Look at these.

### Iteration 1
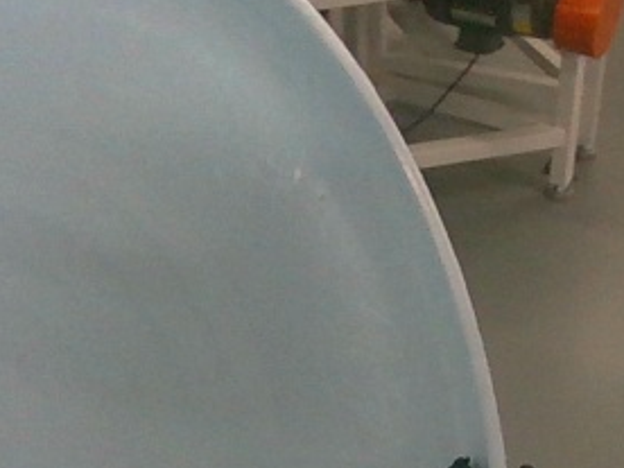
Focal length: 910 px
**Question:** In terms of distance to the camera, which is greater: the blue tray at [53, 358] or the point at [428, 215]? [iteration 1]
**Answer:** blue tray at [53, 358]


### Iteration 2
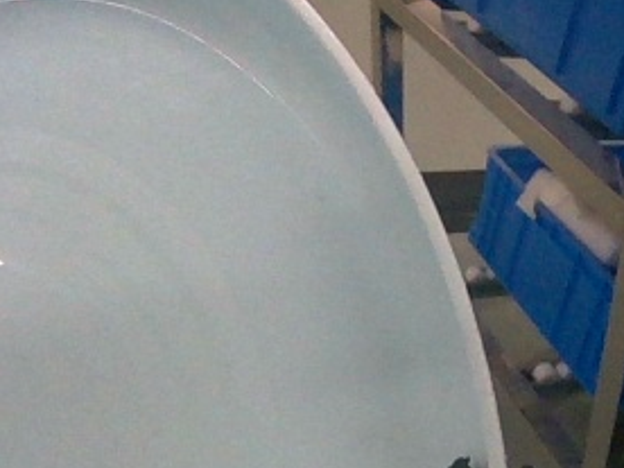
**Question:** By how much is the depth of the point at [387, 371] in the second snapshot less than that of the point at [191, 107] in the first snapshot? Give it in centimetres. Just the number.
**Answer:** 2.6


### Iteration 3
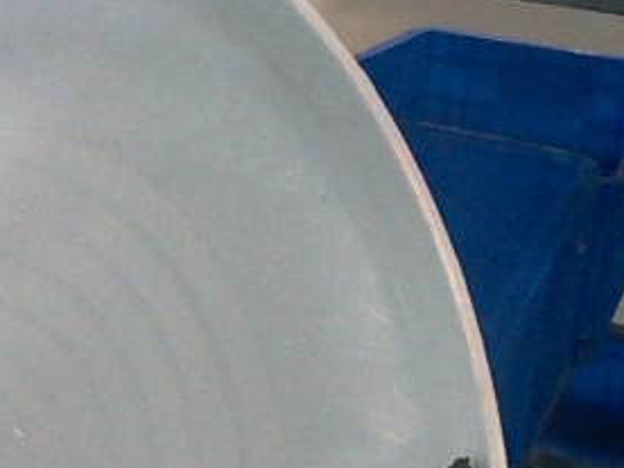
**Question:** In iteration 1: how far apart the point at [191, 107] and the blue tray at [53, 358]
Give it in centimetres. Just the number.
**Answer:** 4.3

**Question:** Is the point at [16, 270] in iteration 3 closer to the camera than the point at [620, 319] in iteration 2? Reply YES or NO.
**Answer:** YES

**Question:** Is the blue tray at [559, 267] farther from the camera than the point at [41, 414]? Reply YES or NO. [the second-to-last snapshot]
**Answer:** YES

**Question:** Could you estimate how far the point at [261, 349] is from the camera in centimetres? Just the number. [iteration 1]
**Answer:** 12.1

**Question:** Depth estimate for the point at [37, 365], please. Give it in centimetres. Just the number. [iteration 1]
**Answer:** 13.9

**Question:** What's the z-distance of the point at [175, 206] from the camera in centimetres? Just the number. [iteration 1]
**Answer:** 12.8

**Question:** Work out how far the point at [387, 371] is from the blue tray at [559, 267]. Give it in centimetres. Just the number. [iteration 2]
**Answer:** 113.0

